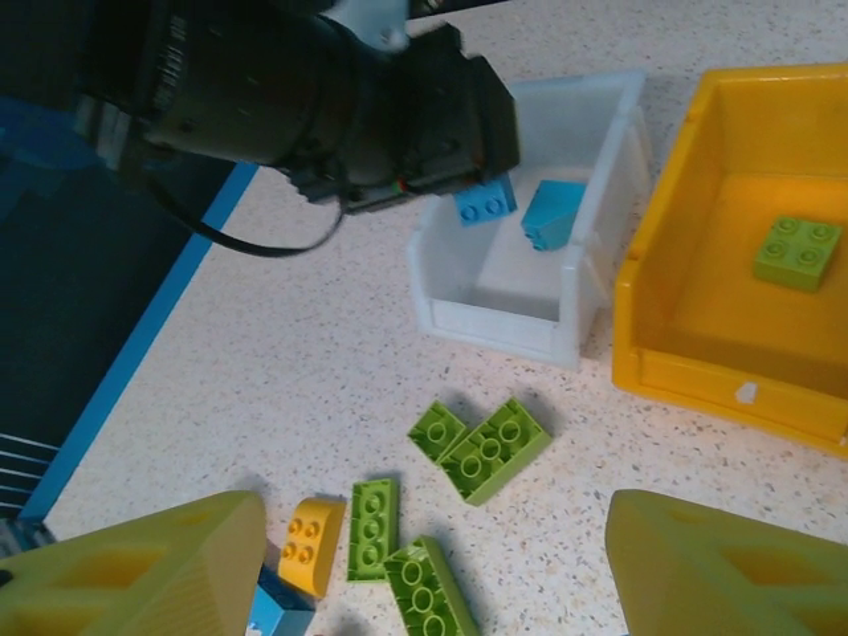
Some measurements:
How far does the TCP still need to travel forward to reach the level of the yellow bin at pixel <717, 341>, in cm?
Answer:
around 19.2 centimeters
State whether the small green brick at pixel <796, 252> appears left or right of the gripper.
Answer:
right
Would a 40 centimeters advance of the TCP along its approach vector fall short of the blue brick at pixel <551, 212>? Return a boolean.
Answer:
false
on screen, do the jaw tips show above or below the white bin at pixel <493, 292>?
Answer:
below
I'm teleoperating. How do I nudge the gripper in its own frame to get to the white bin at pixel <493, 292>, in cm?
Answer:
right 4.8 centimeters, down 8.0 centimeters, forward 29.4 centimeters
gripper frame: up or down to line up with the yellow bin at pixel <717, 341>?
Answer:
down
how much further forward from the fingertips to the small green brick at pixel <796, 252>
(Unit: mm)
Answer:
around 198 millimeters
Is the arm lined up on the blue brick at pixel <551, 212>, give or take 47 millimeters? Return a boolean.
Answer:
false
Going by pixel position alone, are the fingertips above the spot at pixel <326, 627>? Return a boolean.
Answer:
true
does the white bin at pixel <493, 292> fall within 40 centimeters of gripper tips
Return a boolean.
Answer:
true
